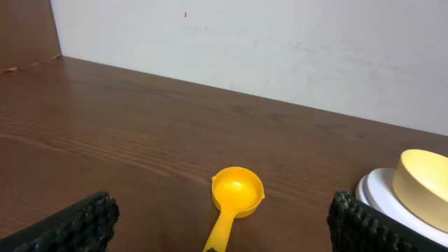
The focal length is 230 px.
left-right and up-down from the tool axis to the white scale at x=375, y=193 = right: 0.197 m / down: 0.138 m
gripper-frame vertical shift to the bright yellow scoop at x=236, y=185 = down: 0.137 m
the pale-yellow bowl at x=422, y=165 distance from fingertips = 0.363 m
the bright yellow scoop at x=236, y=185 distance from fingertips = 0.220 m
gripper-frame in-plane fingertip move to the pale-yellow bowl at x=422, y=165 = right: 0.282 m / down: 0.120 m
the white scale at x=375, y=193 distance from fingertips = 0.287 m
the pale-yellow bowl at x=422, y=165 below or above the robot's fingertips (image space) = above
